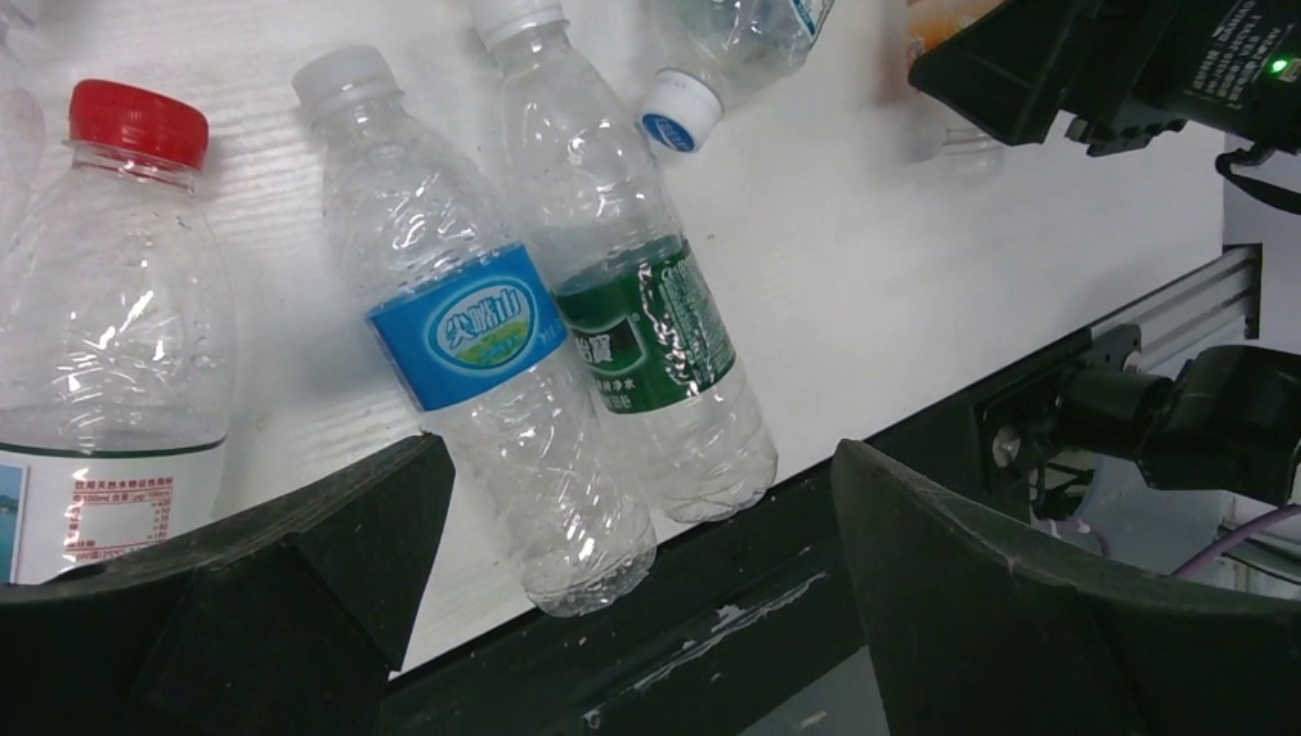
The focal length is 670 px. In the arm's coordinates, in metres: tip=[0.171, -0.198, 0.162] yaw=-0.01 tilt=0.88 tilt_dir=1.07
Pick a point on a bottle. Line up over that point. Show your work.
Bottle: at (431, 256)
Going straight down, the gripper lands at: (513, 388)
Gap right in the picture ≈ -0.025 m
Gap up in the picture ≈ 0.045 m
Picture right, in the arm's axes = (cos(yaw), sin(yaw)) = (cos(-0.01), sin(-0.01)) = (1.000, -0.010)
Picture up, in the arm's axes = (-sin(yaw), cos(yaw)) = (0.010, 1.000)
Move = gap right * picture right + gap up * picture up = -0.025 * (1.000, -0.010) + 0.045 * (0.010, 1.000) = (-0.025, 0.045) m
New position = tip + move = (0.171, -0.198) + (-0.025, 0.045) = (0.146, -0.153) m
Length of the move = sqrt((-0.025)^2 + 0.045^2) = 0.051 m
Already lined up (within 0.02 m)? 0.051 >= 0.02, so no
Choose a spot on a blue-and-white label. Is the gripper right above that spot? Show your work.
Blue-and-white label: at (467, 333)
Going straight down, the gripper lands at: (513, 388)
Gap right in the picture ≈ -0.015 m
Gap up in the picture ≈ 0.020 m
Picture right, in the arm's axes = (cos(yaw), sin(yaw)) = (cos(-0.01), sin(-0.01)) = (1.000, -0.010)
Picture up, in the arm's axes = (-sin(yaw), cos(yaw)) = (0.010, 1.000)
Move = gap right * picture right + gap up * picture up = -0.015 * (1.000, -0.010) + 0.020 * (0.010, 1.000) = (-0.015, 0.020) m
New position = tip + move = (0.171, -0.198) + (-0.015, 0.020) = (0.156, -0.178) m
Length of the move = sqrt((-0.015)^2 + 0.020^2) = 0.025 m
Lined up (within 0.02 m)? 0.025 >= 0.02, so no
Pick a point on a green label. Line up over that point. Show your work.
Green label: at (638, 313)
Going straight down, the gripper lands at: (513, 388)
Gap right in the picture ≈ 0.052 m
Gap up in the picture ≈ 0.025 m
Picture right, in the arm's axes = (cos(yaw), sin(yaw)) = (cos(-0.01), sin(-0.01)) = (1.000, -0.010)
Picture up, in the arm's axes = (-sin(yaw), cos(yaw)) = (0.010, 1.000)
Move = gap right * picture right + gap up * picture up = 0.052 * (1.000, -0.010) + 0.025 * (0.010, 1.000) = (0.052, 0.024) m
New position = tip + move = (0.171, -0.198) + (0.052, 0.024) = (0.223, -0.174) m
Length of the move = sqrt(0.052^2 + 0.024^2) = 0.057 m
Already lined up (within 0.02 m)? 0.057 >= 0.02, so no
